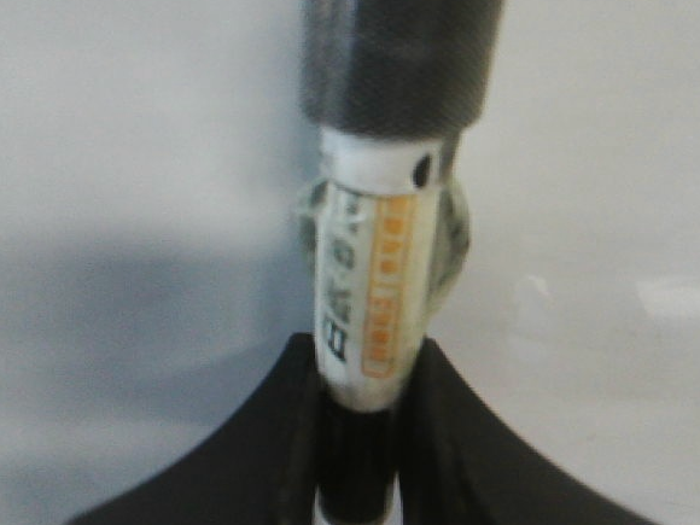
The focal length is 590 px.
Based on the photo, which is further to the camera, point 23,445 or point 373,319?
point 23,445

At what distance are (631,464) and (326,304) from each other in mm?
100

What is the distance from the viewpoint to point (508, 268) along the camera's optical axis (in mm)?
119

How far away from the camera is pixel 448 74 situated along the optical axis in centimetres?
6.7

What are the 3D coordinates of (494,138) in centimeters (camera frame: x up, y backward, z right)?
(2.3, -10.8, 2.7)

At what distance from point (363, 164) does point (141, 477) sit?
0.387 ft

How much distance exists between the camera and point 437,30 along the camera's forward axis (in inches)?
2.53

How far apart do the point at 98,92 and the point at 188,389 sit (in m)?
0.070

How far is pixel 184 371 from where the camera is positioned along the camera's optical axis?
13.9cm

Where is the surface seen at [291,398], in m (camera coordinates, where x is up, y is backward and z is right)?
(-0.021, -0.091, -0.009)

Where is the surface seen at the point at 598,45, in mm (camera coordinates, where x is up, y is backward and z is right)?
(38, -101, 43)

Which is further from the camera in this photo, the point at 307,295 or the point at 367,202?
the point at 307,295

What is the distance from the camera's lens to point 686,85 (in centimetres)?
10.4

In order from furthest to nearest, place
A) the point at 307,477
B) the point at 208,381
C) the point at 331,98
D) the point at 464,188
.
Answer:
the point at 208,381 > the point at 464,188 > the point at 307,477 > the point at 331,98

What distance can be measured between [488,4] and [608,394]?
9.7cm

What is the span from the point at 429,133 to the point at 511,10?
0.147 feet

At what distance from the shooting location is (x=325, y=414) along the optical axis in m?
0.101

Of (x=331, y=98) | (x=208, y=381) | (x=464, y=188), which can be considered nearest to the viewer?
(x=331, y=98)

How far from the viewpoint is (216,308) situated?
0.128m

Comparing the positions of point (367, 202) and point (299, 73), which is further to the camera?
point (299, 73)

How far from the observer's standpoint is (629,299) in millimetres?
122

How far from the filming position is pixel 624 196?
113mm
